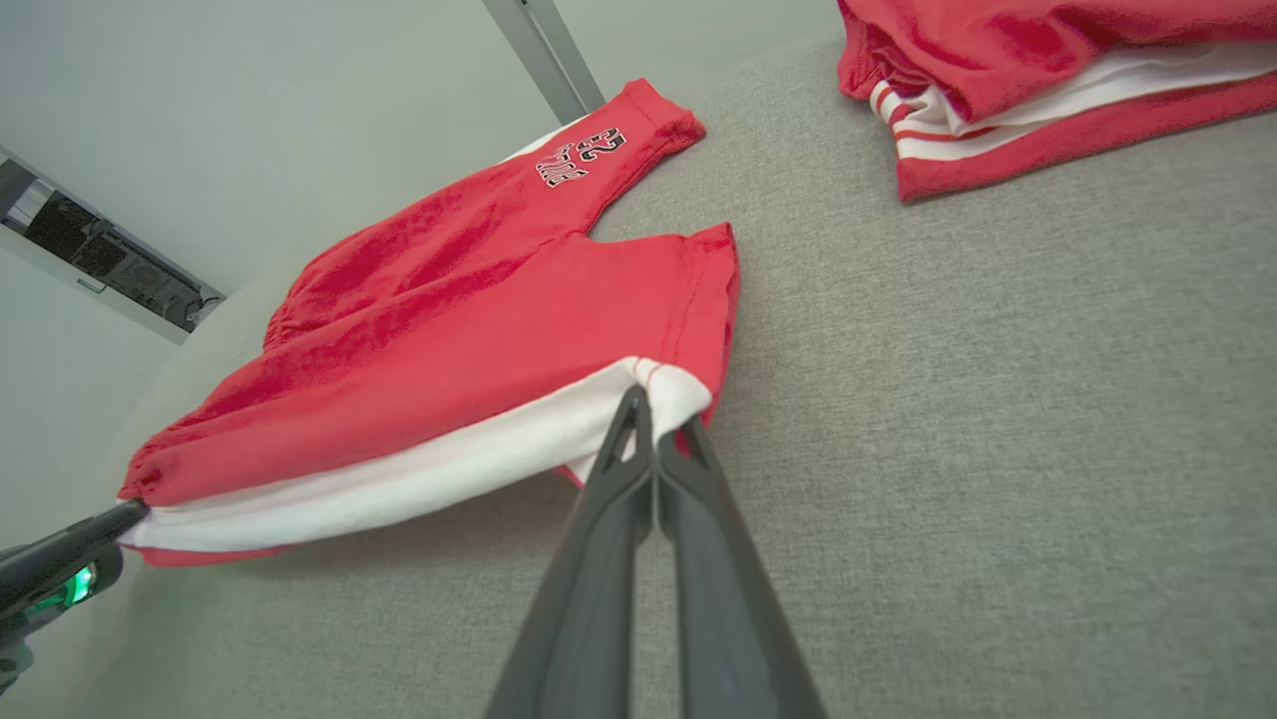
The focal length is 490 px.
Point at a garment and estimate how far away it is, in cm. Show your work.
Pixel: (467, 331)
Edge pixels: (125, 543), (691, 234)
Span in pixels = √((691 - 125)² + (543 - 234)²) = 645 px
Actual span ≈ 32.3 cm
Depth = focal length · actual span / span in pixels = 490 · 32.3 / 645 = 24.5 cm
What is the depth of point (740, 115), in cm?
29.0
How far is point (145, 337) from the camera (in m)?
0.879
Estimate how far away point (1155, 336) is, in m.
0.136
